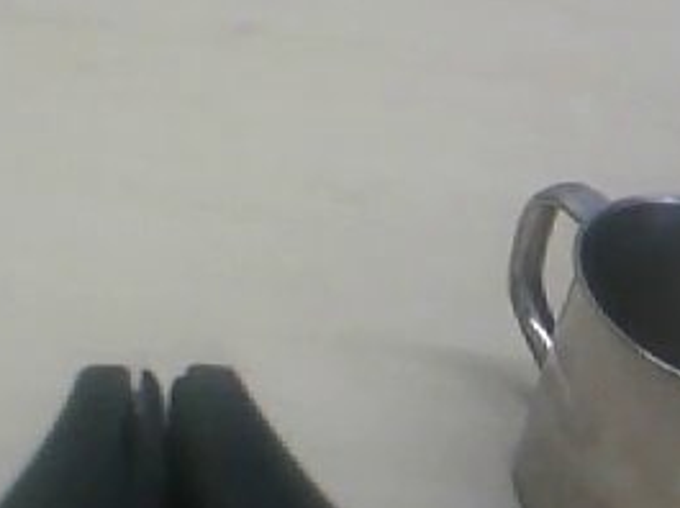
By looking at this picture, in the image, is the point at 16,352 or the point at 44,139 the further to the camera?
the point at 44,139

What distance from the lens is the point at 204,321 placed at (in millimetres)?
412

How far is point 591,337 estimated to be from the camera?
1.060ft

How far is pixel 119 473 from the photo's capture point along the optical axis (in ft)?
0.305

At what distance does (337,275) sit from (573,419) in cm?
12.7

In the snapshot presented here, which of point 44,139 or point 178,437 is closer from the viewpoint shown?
point 178,437

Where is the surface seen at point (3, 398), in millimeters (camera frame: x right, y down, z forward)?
(-99, 43, 369)

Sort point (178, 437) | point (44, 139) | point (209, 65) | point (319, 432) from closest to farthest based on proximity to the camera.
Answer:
point (178, 437)
point (319, 432)
point (44, 139)
point (209, 65)

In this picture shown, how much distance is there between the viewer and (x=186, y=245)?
0.444 metres

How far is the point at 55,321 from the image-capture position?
39.9 centimetres

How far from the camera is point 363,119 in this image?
53.2 cm

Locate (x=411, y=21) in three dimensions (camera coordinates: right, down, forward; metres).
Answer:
(0.034, -0.112, 0.612)

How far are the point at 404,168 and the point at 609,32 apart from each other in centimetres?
18.1

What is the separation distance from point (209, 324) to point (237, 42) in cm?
20.1

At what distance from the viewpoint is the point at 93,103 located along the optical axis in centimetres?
50.9

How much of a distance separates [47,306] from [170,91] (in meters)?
0.152

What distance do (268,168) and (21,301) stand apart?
12.5 centimetres

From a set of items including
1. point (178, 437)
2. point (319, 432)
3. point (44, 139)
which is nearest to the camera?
point (178, 437)

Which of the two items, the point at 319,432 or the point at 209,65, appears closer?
the point at 319,432

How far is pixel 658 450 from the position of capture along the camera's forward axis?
0.317 meters

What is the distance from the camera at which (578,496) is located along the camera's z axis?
34.2 centimetres

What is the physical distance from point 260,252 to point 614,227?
0.454 ft

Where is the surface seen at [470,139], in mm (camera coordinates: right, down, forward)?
(54, -47, 532)
